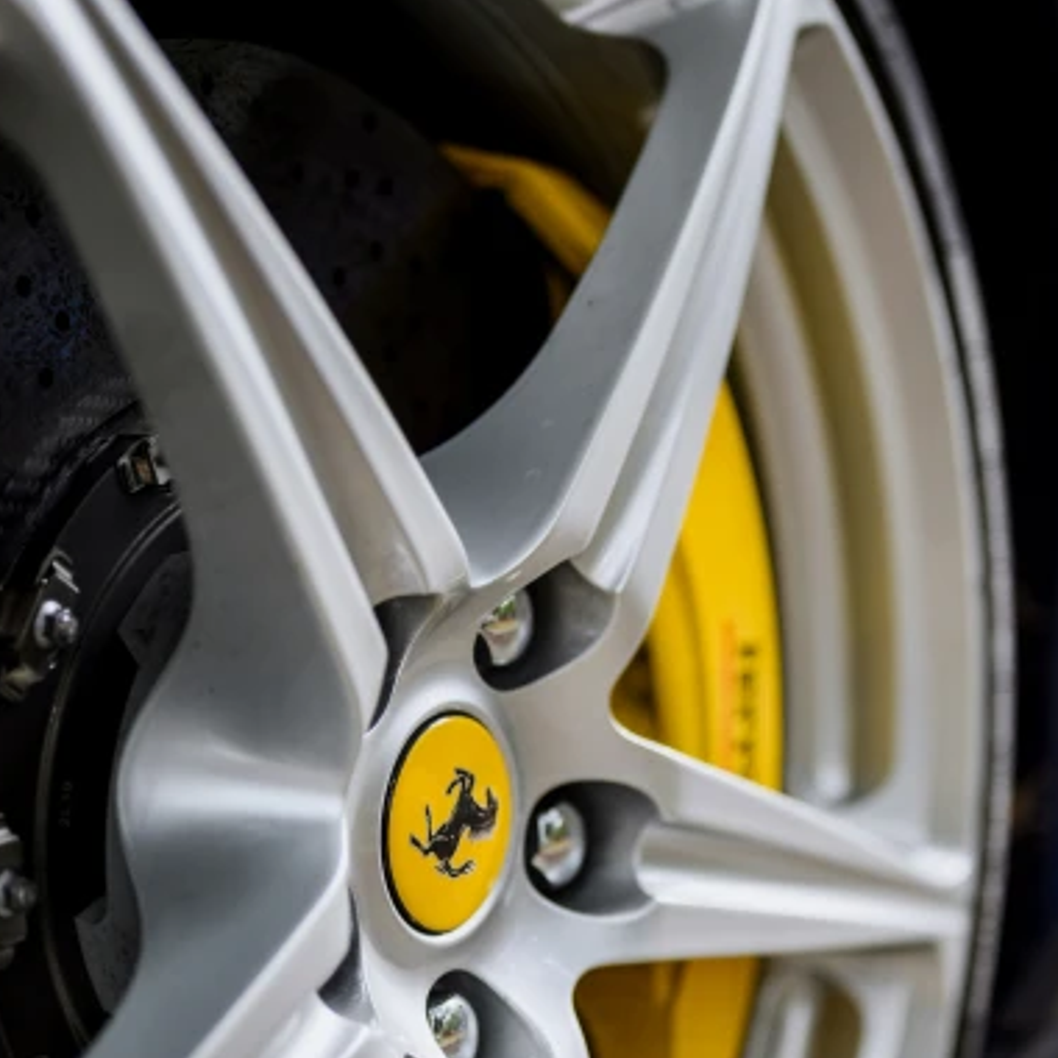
Which has the larger distance to the camera, the yellow brake caliper at (700, 716) or the yellow center cap at (446, 822)?
a) the yellow brake caliper
b) the yellow center cap
Answer:
a)
Depth estimate for the wheel spoke at (641, 316), please.
a) 0.384 meters
b) 0.844 meters
c) 0.569 meters
Answer:
b)
The spot at pixel (881, 271): less than 0.6 meters from camera?
a) No
b) Yes
Answer:
a)
Which one is farther, camera-wise: the spot at pixel (112, 148) or the spot at pixel (1014, 210)?
a) the spot at pixel (112, 148)
b) the spot at pixel (1014, 210)
Answer:
b)
